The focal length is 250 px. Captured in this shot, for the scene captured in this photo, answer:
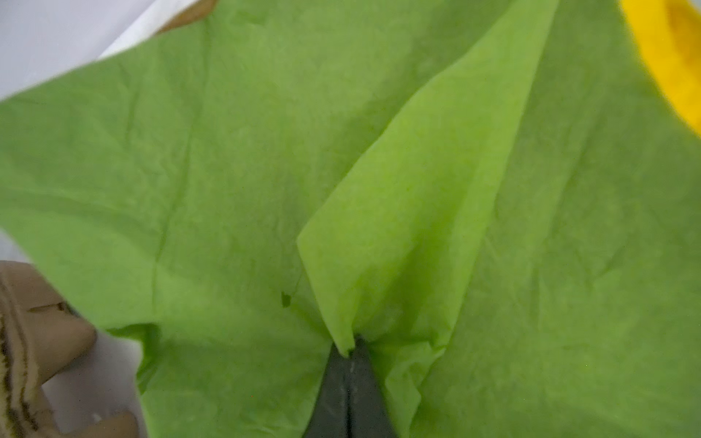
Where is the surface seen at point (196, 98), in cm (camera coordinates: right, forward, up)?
(-5.6, 9.2, 4.0)

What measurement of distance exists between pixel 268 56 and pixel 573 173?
0.362 ft

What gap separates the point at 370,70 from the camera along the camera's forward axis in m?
0.085

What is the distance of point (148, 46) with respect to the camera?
92 millimetres

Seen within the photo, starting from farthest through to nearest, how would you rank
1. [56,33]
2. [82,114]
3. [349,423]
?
[56,33] > [82,114] > [349,423]

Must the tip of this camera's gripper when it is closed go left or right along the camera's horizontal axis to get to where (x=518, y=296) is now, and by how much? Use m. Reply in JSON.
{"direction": "right", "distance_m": 0.058}

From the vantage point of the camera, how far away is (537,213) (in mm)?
79

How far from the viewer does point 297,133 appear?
0.089 meters

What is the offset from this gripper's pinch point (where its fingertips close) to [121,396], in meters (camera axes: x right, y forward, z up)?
(-0.154, 0.075, -0.069)

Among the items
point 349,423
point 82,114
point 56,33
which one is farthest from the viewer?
point 56,33

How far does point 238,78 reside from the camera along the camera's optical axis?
92 mm

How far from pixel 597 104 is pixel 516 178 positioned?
0.031 metres

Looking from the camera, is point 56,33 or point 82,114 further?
point 56,33

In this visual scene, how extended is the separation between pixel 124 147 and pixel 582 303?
0.521 ft

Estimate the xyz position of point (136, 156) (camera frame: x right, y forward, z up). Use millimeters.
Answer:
(-74, 86, 18)

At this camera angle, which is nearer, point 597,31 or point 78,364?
point 597,31

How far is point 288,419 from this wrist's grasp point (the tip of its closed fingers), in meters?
0.032

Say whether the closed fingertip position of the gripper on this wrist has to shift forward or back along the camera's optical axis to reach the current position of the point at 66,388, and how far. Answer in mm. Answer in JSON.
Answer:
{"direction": "forward", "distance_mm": 83}

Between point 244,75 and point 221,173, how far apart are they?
0.035 m

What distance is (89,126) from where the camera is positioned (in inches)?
3.30

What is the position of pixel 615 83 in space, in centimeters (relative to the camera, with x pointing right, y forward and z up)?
(8.3, 7.6, 3.7)

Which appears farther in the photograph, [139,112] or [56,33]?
[56,33]

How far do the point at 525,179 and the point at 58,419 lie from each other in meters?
0.319

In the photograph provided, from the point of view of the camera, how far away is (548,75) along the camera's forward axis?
0.079 m

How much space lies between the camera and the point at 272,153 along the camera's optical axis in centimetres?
9.0

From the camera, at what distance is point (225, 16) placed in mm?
93

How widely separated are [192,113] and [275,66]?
0.115 feet
